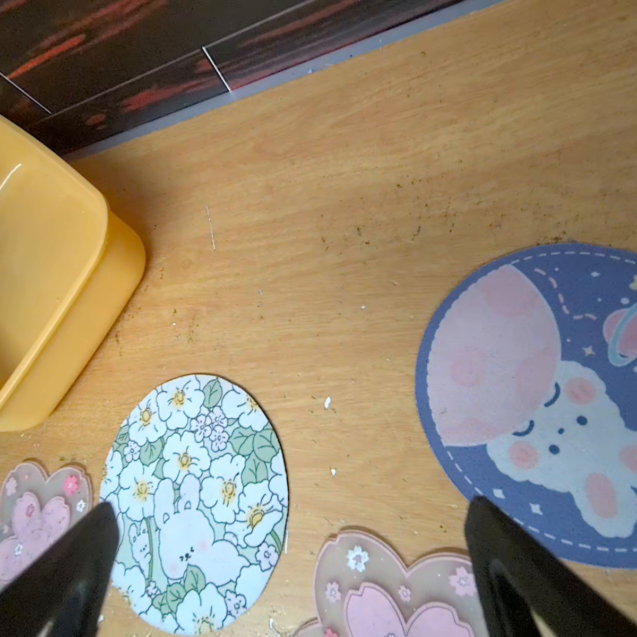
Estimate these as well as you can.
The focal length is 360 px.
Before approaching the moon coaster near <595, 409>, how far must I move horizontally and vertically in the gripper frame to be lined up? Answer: Move the gripper 7.3 inches right and 2.0 inches down.
